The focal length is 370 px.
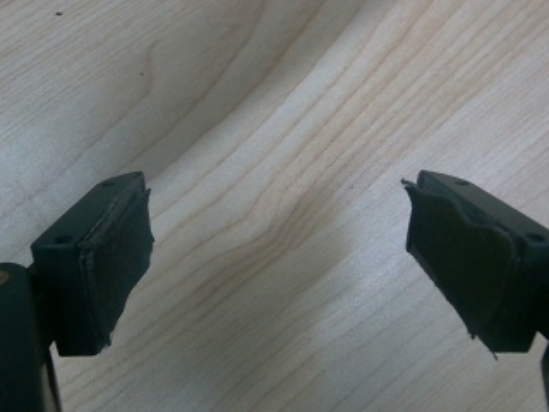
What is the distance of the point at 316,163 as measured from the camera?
0.130 meters

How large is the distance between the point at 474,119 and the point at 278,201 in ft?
0.258

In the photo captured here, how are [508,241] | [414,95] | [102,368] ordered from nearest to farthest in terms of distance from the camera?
[508,241] < [102,368] < [414,95]

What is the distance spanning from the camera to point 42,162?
118 mm

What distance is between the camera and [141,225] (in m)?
0.092

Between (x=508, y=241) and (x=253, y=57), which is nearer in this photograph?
(x=508, y=241)

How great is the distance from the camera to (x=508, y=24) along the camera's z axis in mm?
145

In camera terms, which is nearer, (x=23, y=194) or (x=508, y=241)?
(x=508, y=241)

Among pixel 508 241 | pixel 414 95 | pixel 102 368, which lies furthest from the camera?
pixel 414 95

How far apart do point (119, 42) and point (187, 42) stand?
23 millimetres

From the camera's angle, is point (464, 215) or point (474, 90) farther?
point (474, 90)

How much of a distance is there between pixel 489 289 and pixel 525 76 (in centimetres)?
10.7

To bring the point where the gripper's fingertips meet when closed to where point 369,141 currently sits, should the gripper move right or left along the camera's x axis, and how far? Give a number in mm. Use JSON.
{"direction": "right", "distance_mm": 34}

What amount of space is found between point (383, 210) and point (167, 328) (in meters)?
0.083

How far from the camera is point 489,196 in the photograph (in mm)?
87

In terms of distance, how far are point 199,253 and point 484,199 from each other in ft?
0.270

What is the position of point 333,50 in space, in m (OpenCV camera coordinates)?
(0.021, -0.056, 0.135)

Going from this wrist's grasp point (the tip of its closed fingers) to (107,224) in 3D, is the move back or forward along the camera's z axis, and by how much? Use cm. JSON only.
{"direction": "back", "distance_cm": 3.3}

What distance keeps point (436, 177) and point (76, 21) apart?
4.95 inches

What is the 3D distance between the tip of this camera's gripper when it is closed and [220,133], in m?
0.033

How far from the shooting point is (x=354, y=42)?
0.447ft

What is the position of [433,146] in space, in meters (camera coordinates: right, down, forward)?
(0.057, -0.021, 0.136)

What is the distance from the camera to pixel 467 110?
0.457 ft

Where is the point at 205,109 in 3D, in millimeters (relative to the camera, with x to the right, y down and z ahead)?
(-24, -33, 127)

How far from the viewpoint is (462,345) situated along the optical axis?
131 millimetres

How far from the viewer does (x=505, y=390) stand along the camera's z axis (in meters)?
0.131

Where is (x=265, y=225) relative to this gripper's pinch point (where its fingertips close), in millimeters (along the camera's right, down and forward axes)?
(-3, 11, 18)
